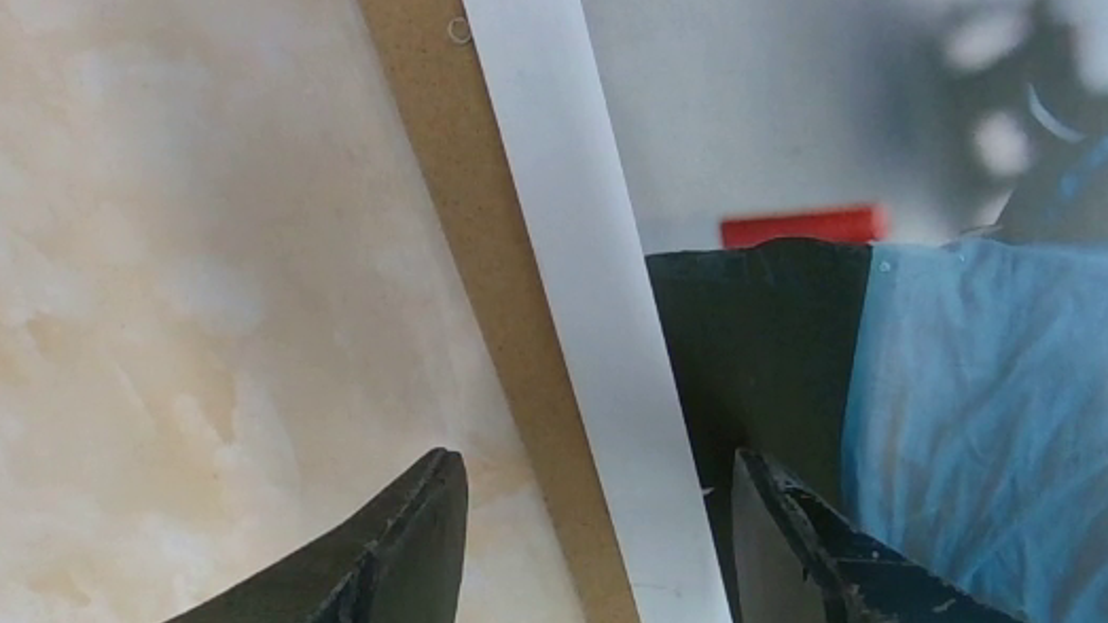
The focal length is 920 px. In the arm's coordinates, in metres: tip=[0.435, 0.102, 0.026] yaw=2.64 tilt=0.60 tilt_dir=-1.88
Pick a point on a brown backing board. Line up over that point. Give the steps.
Brown backing board: at (511, 318)
Where the gripper would land: (601, 465)
Gap right in the picture ≈ -0.015 m
Gap up in the picture ≈ 0.025 m
Picture right, in the arm's axes = (cos(yaw), sin(yaw)) = (cos(2.64), sin(2.64)) = (-0.877, 0.481)
Picture up, in the arm's axes = (-sin(yaw), cos(yaw)) = (-0.481, -0.877)
Move = gap right · picture right + gap up · picture up = -0.015 · (-0.877, 0.481) + 0.025 · (-0.481, -0.877) = (0.001, -0.029) m
Goal = tip + move = (0.435, 0.102) + (0.001, -0.029) = (0.436, 0.073) m
Distance to move = √(0.001² + (-0.029)²) = 0.029 m
Lined up before moving (within 0.02 m)? 0.029 ≥ 0.02, so no
